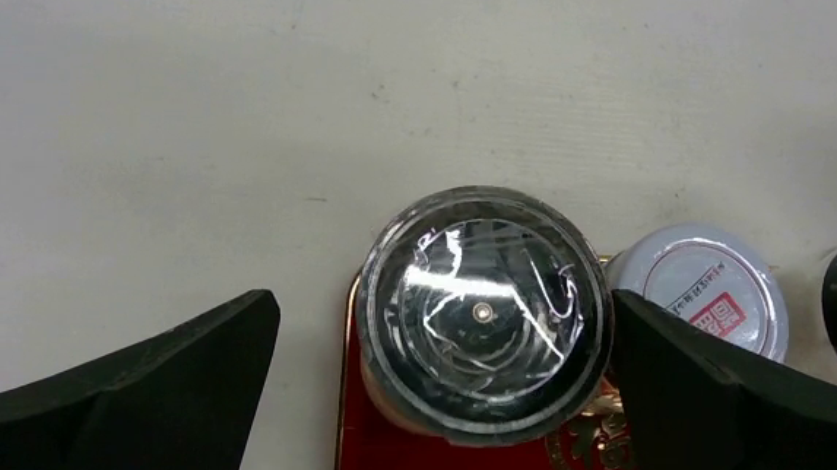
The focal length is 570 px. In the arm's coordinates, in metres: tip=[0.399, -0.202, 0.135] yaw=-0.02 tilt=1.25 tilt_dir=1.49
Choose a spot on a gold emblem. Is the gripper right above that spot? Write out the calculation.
Gold emblem: pixel (592, 450)
Spot straight below the gripper: (438, 303)
Offset right in the picture ≈ 0.090 m
Offset up in the picture ≈ -0.035 m
Picture right, in the arm's axes = (cos(yaw), sin(yaw)) = (cos(-0.02), sin(-0.02)) = (1.000, -0.020)
Picture up, in the arm's axes = (-sin(yaw), cos(yaw)) = (0.020, 1.000)
Move = offset right × picture right + offset up × picture up = 0.090 × (1.000, -0.020) + (-0.035) × (0.020, 1.000) = (0.089, -0.037) m
New position = tip + move = (0.399, -0.202) + (0.089, -0.037) = (0.488, -0.239) m
Distance to move = √(0.089² + (-0.037)²) = 0.096 m
Lined up (within 0.02 m)? 0.096 ≥ 0.02, so no
